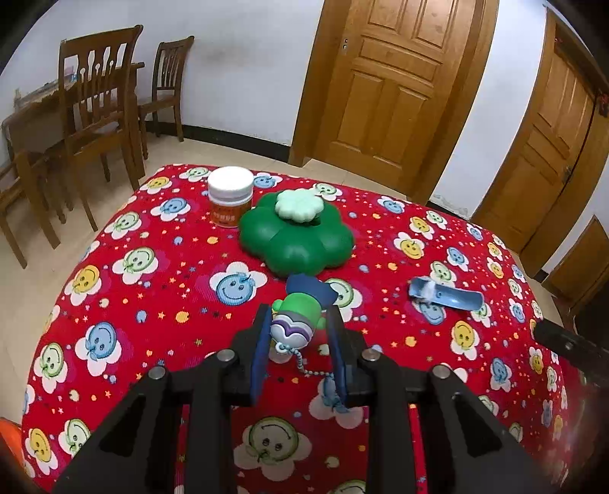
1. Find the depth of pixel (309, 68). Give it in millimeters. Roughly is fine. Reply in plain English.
Pixel (309, 68) sits about 1070 millimetres away.
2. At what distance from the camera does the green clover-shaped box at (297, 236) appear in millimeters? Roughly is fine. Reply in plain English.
171 millimetres from the camera.
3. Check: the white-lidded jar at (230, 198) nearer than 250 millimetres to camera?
Yes
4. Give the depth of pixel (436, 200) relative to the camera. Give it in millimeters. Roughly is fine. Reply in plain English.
About 1344 millimetres from the camera.
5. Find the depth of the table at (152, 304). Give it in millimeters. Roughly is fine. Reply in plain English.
The depth is 132 millimetres.
